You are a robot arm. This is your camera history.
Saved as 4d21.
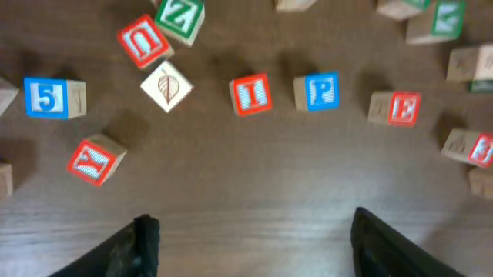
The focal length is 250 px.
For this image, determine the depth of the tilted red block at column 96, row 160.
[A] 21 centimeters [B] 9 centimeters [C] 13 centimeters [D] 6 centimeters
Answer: [A]
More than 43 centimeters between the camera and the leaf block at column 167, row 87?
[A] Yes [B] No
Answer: [B]
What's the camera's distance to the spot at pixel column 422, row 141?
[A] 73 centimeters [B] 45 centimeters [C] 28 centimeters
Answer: [C]
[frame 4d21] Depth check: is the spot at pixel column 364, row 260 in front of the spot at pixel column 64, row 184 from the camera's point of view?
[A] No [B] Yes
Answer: [B]
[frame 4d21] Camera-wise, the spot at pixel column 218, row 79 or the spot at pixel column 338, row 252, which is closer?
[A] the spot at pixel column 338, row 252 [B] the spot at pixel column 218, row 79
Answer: [B]
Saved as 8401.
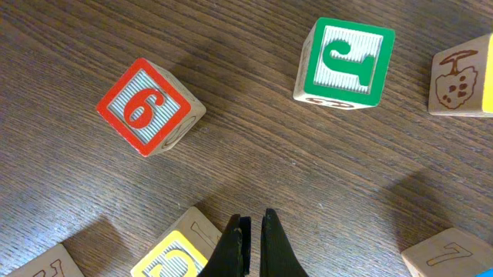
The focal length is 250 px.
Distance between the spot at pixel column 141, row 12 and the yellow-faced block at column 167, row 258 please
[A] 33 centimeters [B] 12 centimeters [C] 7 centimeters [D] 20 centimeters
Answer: [B]
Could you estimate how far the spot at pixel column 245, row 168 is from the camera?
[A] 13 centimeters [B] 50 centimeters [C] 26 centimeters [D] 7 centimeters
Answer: [A]
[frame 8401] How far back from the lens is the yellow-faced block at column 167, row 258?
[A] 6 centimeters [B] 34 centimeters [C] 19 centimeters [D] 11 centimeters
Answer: [D]
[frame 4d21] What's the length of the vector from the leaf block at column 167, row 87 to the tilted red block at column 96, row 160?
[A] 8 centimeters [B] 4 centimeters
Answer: [A]
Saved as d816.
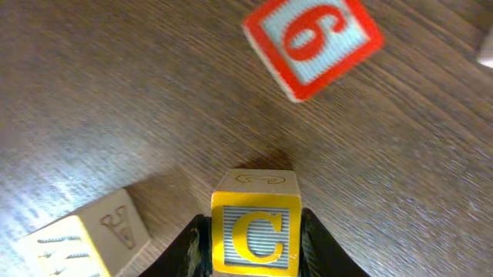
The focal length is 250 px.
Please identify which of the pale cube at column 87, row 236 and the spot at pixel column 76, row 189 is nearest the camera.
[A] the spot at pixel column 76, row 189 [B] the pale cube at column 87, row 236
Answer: [B]
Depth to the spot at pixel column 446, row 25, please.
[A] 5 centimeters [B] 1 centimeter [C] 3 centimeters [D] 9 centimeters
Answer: [D]
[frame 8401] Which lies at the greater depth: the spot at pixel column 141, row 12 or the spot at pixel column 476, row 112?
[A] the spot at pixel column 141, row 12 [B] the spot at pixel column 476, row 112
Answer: [A]
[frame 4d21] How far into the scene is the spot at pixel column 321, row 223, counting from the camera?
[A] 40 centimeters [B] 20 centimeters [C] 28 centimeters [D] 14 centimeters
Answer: [C]
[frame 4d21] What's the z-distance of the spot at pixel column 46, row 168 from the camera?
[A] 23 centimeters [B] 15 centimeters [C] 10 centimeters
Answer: [A]
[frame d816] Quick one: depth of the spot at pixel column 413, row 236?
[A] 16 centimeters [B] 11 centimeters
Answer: [B]
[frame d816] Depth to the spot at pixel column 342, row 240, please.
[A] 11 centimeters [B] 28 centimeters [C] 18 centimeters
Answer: [A]
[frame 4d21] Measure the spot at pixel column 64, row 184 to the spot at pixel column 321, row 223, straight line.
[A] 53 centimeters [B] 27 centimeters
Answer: [B]
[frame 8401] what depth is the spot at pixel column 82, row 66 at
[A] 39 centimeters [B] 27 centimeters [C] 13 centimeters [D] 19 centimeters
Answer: [C]
